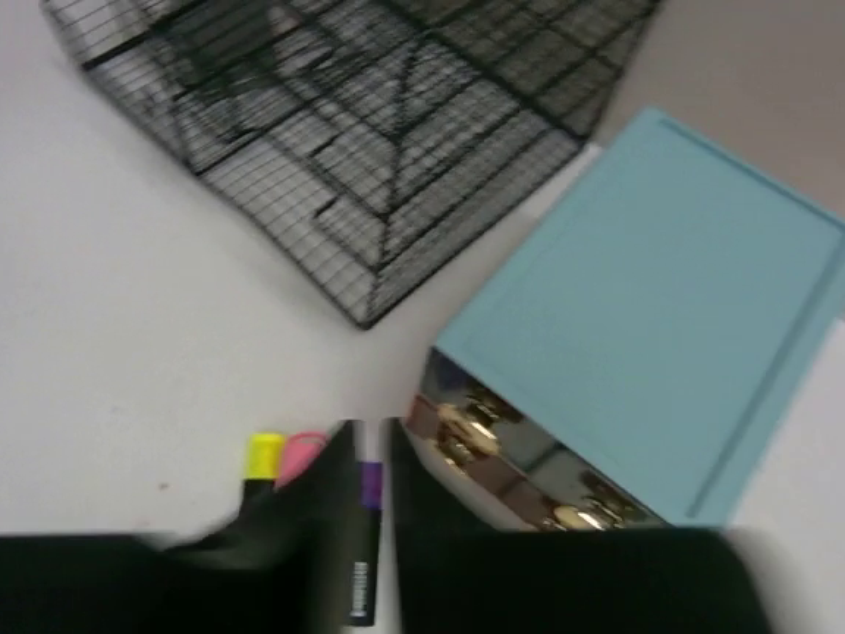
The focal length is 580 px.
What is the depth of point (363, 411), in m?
0.431
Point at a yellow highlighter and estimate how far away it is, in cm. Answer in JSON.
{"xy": [264, 448], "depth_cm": 40.3}
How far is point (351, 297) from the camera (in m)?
0.469
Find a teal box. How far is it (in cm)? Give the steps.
Pixel: (652, 326)
Endpoints: (504, 264), (775, 426)
Apparent size = √((775 - 504)² + (426 - 264)²) = 316 px
Actual size ≈ 15.8 cm
Distance from the camera = focal length · actual size / apparent size = 580 · 15.8 / 316 = 29.0 cm
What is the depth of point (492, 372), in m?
0.290
